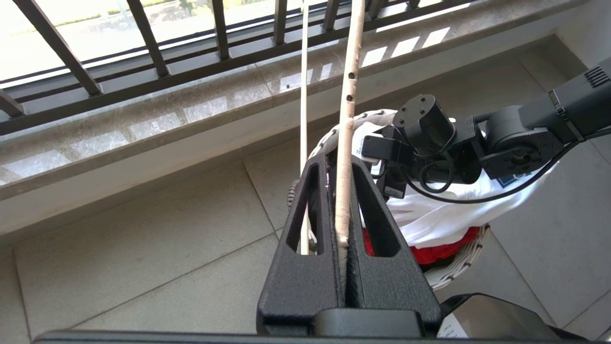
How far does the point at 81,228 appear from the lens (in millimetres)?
793

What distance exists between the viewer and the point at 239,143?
85.6 centimetres

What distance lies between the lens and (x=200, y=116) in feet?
2.176

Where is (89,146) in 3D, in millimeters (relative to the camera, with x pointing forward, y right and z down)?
(604, -419, -56)

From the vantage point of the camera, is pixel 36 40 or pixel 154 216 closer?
pixel 36 40

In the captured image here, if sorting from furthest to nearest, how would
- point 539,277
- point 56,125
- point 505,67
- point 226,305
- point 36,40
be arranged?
point 505,67 > point 539,277 > point 226,305 > point 56,125 > point 36,40

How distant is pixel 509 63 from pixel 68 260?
1.631 meters

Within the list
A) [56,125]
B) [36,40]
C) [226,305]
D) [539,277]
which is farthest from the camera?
[539,277]

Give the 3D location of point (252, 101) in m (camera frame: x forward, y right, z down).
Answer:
(0.695, -0.118, -0.165)

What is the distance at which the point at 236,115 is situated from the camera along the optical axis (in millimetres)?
699

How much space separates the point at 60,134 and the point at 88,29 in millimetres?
208

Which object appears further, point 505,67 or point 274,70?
point 505,67

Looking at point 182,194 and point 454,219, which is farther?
point 182,194

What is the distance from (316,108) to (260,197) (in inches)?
11.68

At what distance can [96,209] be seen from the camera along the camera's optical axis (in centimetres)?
79.4

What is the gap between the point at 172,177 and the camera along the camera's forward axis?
0.829 metres

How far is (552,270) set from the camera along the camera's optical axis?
0.944 metres

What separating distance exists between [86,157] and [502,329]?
87.9 cm

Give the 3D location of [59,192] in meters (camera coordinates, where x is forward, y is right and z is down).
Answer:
(0.660, -0.523, 0.037)

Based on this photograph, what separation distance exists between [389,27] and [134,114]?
662 millimetres

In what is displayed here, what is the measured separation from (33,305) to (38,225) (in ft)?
0.606

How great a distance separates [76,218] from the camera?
0.785m

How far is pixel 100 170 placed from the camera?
0.654 m
